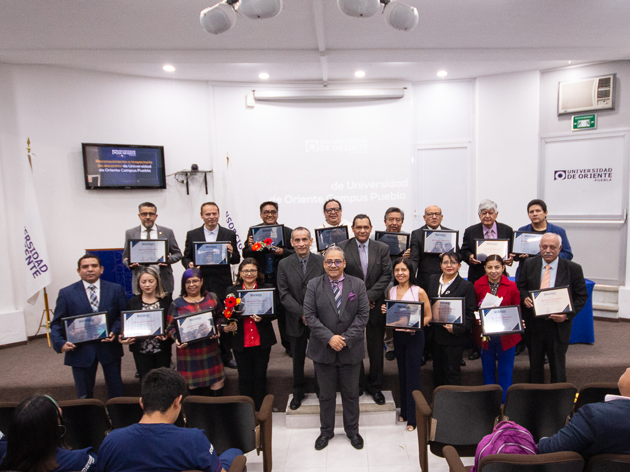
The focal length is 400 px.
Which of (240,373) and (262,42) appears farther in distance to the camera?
(262,42)

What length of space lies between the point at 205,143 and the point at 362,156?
2.68m

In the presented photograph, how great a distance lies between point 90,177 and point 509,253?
5.81 meters

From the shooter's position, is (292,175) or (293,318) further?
(292,175)

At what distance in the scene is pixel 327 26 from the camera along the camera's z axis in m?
4.33

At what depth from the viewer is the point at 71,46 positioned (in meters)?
4.83

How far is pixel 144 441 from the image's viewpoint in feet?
5.91

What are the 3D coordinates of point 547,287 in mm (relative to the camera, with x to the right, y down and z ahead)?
(2098, 467, 3525)

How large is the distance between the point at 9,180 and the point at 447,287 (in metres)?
5.86

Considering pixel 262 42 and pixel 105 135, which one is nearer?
pixel 262 42

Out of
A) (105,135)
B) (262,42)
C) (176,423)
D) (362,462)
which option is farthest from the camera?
(105,135)

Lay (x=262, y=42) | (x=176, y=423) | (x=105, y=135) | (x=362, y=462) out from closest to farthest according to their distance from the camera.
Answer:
1. (x=176, y=423)
2. (x=362, y=462)
3. (x=262, y=42)
4. (x=105, y=135)

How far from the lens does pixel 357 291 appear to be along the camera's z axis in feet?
10.7

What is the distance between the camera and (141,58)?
205 inches

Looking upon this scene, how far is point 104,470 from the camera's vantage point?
179cm

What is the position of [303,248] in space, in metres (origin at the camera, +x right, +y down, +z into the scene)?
(-0.10, 0.12, 3.72)

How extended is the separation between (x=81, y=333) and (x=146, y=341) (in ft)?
1.64

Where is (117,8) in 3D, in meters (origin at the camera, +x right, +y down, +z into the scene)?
(-1.86, -2.16, 3.85)

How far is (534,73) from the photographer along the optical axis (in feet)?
20.3

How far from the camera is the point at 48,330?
5606 mm

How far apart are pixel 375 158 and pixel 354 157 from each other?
37 centimetres

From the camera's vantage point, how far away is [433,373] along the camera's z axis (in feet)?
12.6

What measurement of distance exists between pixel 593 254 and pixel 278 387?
5.18m
